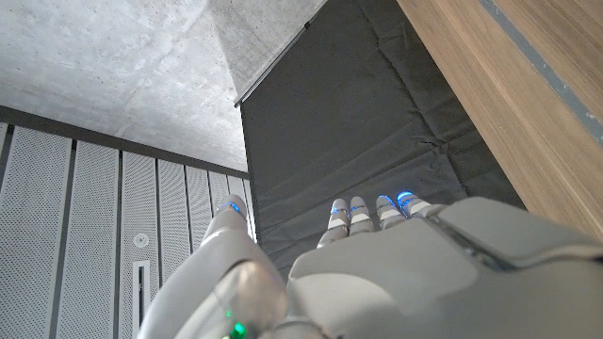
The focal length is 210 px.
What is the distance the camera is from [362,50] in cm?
77.2

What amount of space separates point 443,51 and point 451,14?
107 millimetres

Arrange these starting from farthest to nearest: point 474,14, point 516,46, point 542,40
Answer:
point 474,14 → point 516,46 → point 542,40

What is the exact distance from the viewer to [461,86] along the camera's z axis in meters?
0.449

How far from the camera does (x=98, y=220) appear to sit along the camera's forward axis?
1073 mm

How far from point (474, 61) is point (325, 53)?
0.644m

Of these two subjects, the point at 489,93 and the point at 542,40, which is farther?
the point at 489,93

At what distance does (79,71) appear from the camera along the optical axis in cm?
90.8

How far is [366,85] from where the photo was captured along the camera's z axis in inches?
29.37

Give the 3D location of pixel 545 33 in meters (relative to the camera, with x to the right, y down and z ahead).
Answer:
(0.248, -0.137, 0.213)

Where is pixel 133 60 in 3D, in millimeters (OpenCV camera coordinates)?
(-754, -489, 930)

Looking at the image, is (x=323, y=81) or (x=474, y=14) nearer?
(x=474, y=14)

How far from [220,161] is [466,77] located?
1710mm

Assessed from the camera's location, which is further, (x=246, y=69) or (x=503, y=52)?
(x=246, y=69)

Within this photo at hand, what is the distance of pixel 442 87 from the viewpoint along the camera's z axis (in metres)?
0.590

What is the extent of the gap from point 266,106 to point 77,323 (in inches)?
47.70

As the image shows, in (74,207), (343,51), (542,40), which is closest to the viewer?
(542,40)

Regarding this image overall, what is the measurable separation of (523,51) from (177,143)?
1.664 m

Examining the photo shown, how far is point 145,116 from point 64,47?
0.404 m

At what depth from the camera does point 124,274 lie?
1.076 metres

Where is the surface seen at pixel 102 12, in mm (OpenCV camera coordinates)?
(-734, -564, 766)

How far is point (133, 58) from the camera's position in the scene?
0.923 metres

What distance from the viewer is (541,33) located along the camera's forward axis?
0.218 metres
